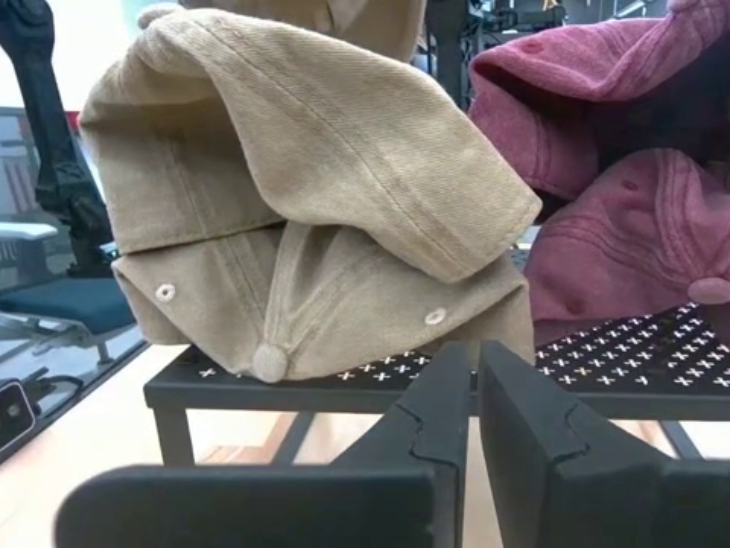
[INFO] pre-approach end effector alignment for the tan hat at <321, 207>: left by 5.2 cm, up by 1.5 cm
[INFO] fingertip-to-maroon hat at <717, 154> displacement: right by 14.9 cm, up by 2.3 cm, forward by 18.4 cm
[INFO] the little button at <710, 289> lateral offset from jaws: right by 12.1 cm
[INFO] the tan hat at <321, 207> forward separation from the fingertips along the tool axis: 8.6 cm
